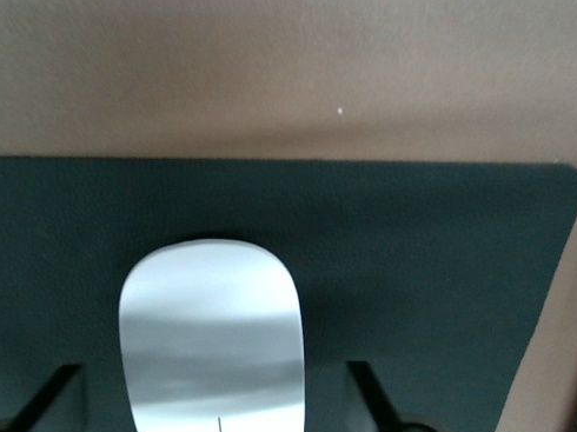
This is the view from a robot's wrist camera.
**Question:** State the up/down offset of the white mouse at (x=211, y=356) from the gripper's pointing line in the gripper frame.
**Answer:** 1.3 centimeters up

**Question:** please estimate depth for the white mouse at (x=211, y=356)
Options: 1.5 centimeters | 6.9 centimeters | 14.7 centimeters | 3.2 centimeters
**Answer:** 14.7 centimeters

